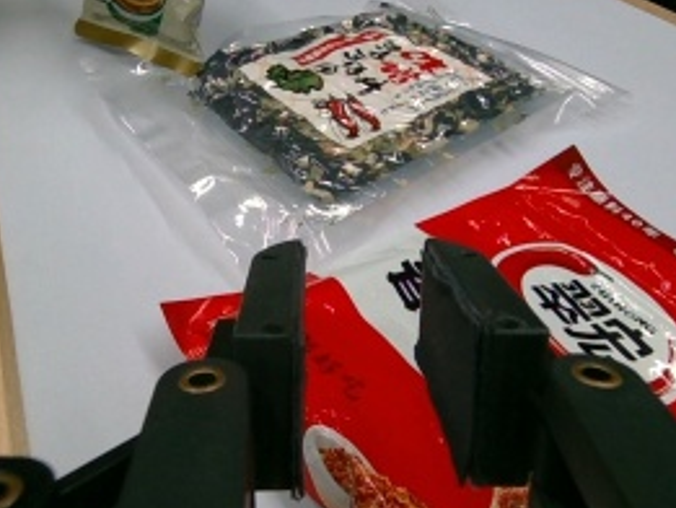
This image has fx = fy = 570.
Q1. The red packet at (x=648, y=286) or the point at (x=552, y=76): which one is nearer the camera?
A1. The red packet at (x=648, y=286).

